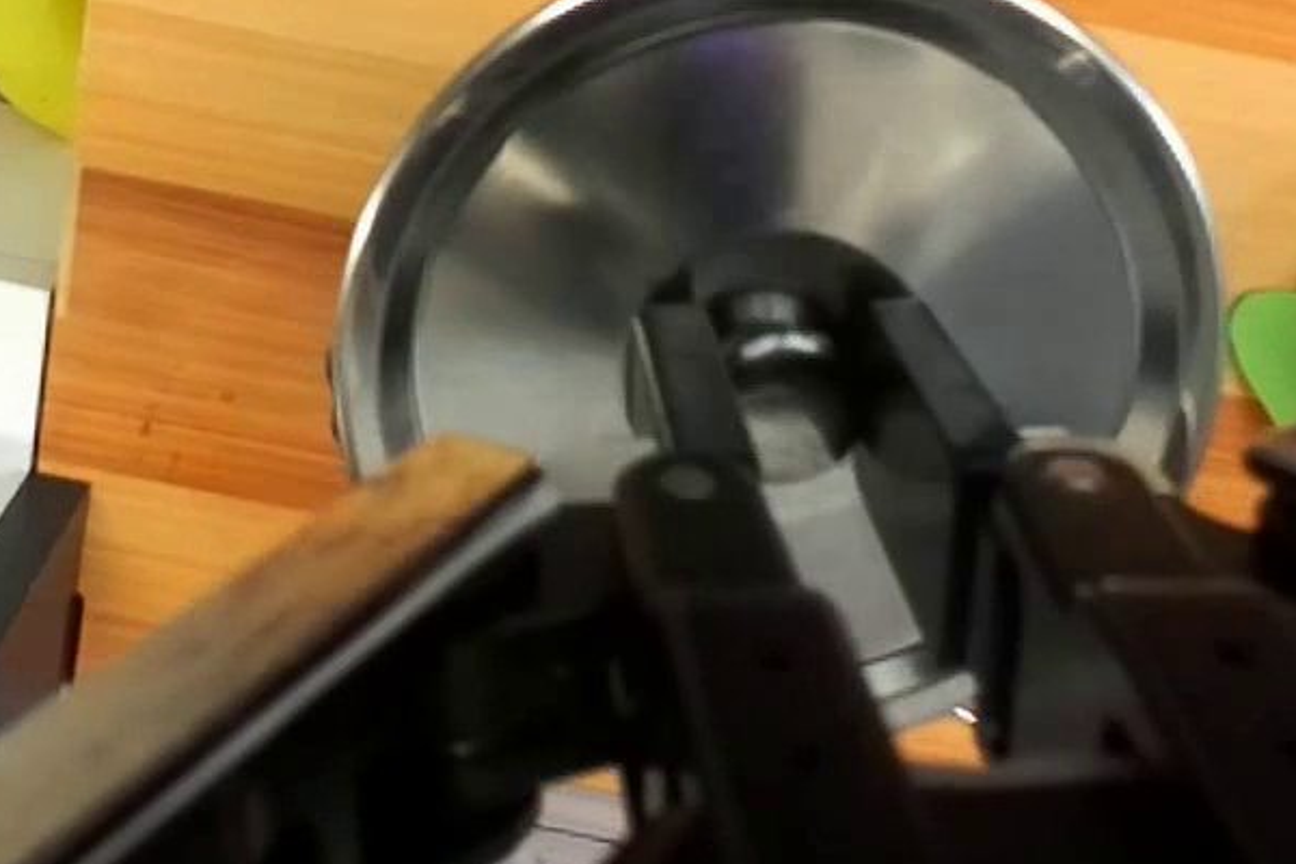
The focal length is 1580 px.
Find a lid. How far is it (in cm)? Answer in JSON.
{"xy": [757, 96], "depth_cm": 17.2}
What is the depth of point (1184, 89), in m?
0.267
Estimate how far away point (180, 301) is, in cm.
28.9
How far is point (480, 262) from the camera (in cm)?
17.8
